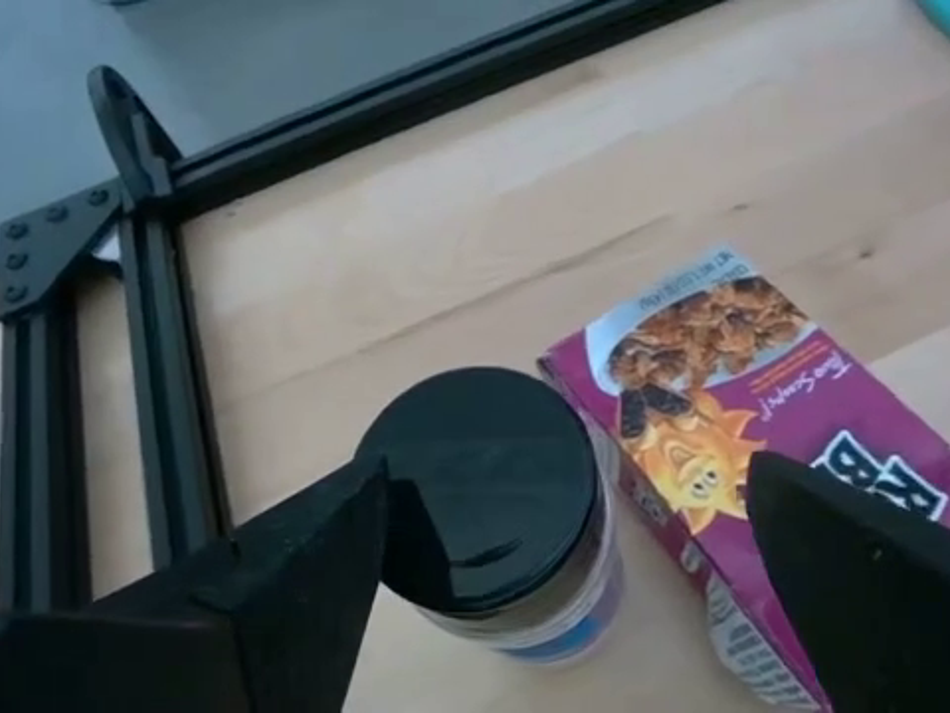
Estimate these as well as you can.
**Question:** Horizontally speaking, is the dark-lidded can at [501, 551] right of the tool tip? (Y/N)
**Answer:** N.

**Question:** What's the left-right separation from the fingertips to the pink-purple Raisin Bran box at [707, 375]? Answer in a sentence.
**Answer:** The TCP must translate sideways to align with the pink-purple Raisin Bran box at [707, 375], by 50 mm right.

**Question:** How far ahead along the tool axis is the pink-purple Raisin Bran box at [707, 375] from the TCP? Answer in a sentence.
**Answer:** The approach depth from the fingertips to the pink-purple Raisin Bran box at [707, 375] is about 80 mm.

